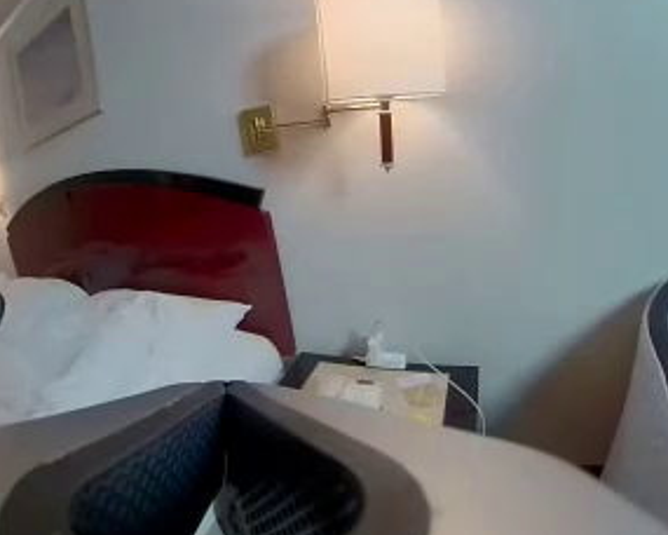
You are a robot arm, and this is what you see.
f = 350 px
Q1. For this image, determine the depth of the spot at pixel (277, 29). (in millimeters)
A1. about 795 mm

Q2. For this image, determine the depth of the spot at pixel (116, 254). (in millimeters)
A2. about 1276 mm

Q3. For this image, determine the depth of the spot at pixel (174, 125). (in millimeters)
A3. about 994 mm

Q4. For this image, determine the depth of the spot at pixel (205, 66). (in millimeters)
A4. about 890 mm

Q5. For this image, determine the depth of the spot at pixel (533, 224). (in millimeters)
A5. about 819 mm

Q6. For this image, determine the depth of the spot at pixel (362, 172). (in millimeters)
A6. about 891 mm

